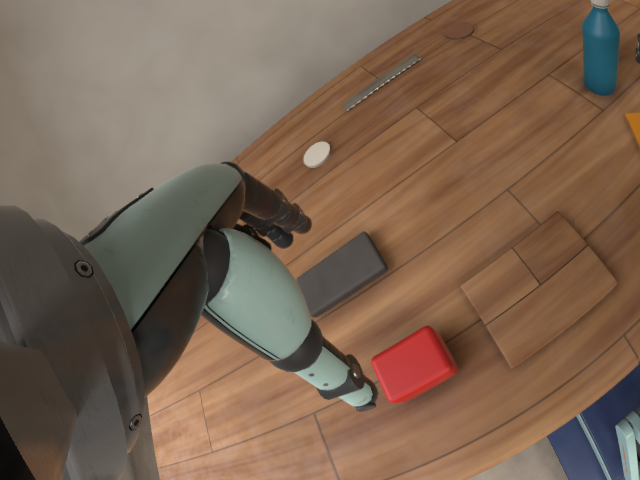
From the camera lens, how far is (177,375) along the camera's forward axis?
57.4 centimetres

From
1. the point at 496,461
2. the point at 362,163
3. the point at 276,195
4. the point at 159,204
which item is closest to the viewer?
the point at 159,204

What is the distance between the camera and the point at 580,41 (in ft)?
1.26

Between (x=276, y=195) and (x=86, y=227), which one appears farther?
(x=86, y=227)

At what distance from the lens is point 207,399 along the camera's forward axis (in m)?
0.51

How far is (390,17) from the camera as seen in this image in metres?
1.35

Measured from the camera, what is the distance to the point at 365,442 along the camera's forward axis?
343mm

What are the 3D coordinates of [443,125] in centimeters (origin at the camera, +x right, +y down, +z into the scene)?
(20.2, -18.7, 48.4)

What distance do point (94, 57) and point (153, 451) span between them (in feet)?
7.22

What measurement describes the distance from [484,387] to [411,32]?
74.3cm

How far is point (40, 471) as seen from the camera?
0.009 meters

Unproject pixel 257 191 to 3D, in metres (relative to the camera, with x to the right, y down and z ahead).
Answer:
(-0.029, -0.023, 0.150)

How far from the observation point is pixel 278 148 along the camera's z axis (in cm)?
70.4

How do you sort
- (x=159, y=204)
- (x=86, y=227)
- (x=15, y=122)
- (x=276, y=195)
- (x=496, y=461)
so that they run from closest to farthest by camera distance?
1. (x=159, y=204)
2. (x=276, y=195)
3. (x=496, y=461)
4. (x=15, y=122)
5. (x=86, y=227)

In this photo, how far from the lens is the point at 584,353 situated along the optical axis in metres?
0.25

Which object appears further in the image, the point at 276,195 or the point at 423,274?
the point at 423,274

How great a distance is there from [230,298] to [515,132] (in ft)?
1.58

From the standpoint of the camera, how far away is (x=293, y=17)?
123.2 cm

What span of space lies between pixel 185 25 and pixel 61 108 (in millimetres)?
709

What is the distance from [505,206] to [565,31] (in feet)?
1.42

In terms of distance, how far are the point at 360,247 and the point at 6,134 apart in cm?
180.9

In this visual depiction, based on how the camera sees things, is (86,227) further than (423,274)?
Yes

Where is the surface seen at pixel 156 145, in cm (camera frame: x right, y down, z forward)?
(-83.0, -48.0, 146.2)
